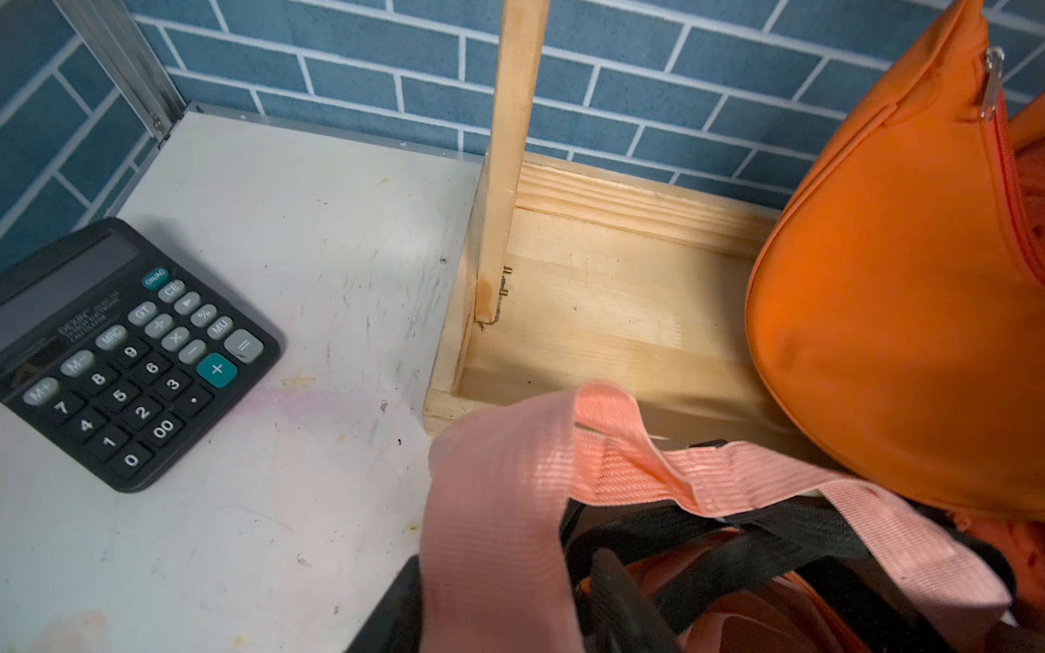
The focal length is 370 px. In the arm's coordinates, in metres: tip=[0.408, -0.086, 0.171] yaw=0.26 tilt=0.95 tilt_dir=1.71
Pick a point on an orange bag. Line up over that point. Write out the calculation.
Orange bag: pixel (898, 293)
Where the gripper would land: (470, 553)
Gap right in the picture ≈ 0.248 m
Gap up in the picture ≈ 0.133 m
Picture right, in the arm's axes = (cos(yaw), sin(yaw)) = (cos(0.26), sin(0.26)) = (0.966, 0.257)
Picture up, in the arm's axes = (-sin(yaw), cos(yaw)) = (-0.257, 0.966)
Move = gap right * picture right + gap up * picture up = 0.248 * (0.966, 0.257) + 0.133 * (-0.257, 0.966) = (0.205, 0.192) m
Target = tip + move = (0.408, -0.086) + (0.205, 0.192) = (0.613, 0.106) m
Length of the move = sqrt(0.205^2 + 0.192^2) = 0.281 m
Lined up already (within 0.02 m)? 0.281 >= 0.02, so no
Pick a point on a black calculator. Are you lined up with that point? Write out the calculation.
Black calculator: pixel (132, 355)
Where the gripper would land: (470, 553)
Gap right in the picture ≈ -0.223 m
Gap up in the picture ≈ 0.108 m
Picture right, in the arm's axes = (cos(yaw), sin(yaw)) = (cos(0.26), sin(0.26)) = (0.966, 0.257)
Picture up, in the arm's axes = (-sin(yaw), cos(yaw)) = (-0.257, 0.966)
Move = gap right * picture right + gap up * picture up = -0.223 * (0.966, 0.257) + 0.108 * (-0.257, 0.966) = (-0.243, 0.047) m
Target = tip + move = (0.408, -0.086) + (-0.243, 0.047) = (0.165, -0.039) m
Length of the move = sqrt((-0.243)^2 + 0.047^2) = 0.248 m
Lined up (within 0.02 m)? 0.248 >= 0.02, so no
